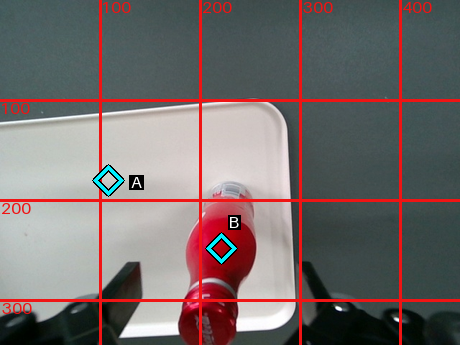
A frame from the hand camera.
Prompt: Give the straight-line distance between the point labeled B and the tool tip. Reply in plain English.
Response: Approximately 1.3 centimeters.

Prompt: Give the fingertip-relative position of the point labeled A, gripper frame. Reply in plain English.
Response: The move is 12.9 centimeters left, 2.5 centimeters up and 15.4 centimeters forward.

